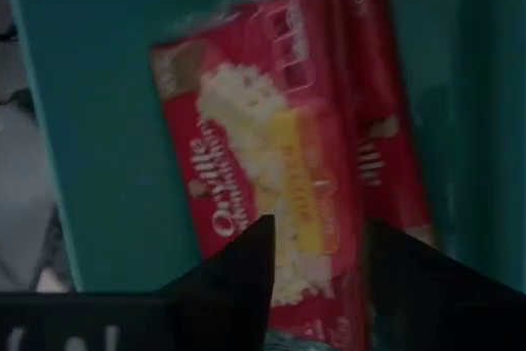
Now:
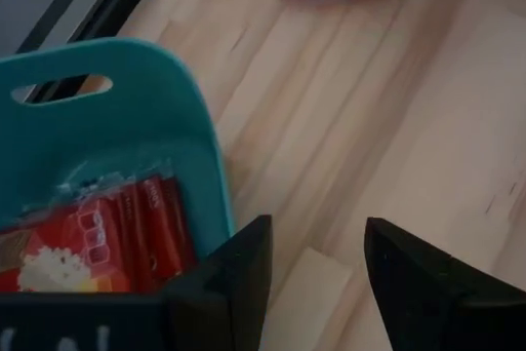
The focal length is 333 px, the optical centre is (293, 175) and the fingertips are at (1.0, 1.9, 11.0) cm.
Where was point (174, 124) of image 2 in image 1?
out of view
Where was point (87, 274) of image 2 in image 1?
[281, 102]
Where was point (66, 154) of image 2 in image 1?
out of view
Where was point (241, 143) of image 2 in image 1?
out of view
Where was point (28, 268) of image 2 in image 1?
[207, 90]
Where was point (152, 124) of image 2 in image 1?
out of view
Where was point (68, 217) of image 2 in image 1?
[250, 18]
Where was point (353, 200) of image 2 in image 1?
out of view
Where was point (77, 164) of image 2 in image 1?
out of view
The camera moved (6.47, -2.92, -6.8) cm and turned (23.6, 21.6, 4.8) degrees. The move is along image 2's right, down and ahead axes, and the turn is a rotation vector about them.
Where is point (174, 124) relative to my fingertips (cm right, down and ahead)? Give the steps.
In image 1: out of view, so can't triangulate
Estimated depth ≈ 26.0 cm
Right of the camera = (x - centre x) * depth / focal length = (174 - 293) * 26.0 / 333 = -9.3 cm
Down from the camera = (y - centre y) * depth / focal length = (124 - 175) * 26.0 / 333 = -4.0 cm
From the fingertips = (right, down, depth) - fingertips = (-9.3, -4.0, 26.0) - (1.0, 1.9, 11.0) = (-10.3, -5.9, 15.0) cm
Would the fingertips close on that exact spot? no
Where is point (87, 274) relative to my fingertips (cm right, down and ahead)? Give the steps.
In image 1: (281, 102)
Lens distortion: small
With the camera's turn undone = (281, 102) rotated by (-23.6, -21.6, -4.8) degrees = (145, 250)
Shift in x = 145 - 87 = 58 px
Pixels from centre = 145 - 293 = -148 px
Depth = (focal length * move right - pixels from centre * move ahead) / shift = (333 * 6.47 - (-148) * (-6.8)) / 58 = (2154.51 - 1006.4) / 58 = 1148.11 / 58 = 19.8 cm
Right of the camera ≈ -12.5 cm
Down from the camera ≈ 5.9 cm
From the fingertips = (right, down, depth) - fingertips = (-12.5, 5.9, 19.8) - (1.0, 1.9, 11.0) = (-13.5, 4.0, 8.8) cm
Would the fingertips close on that exact spot? no
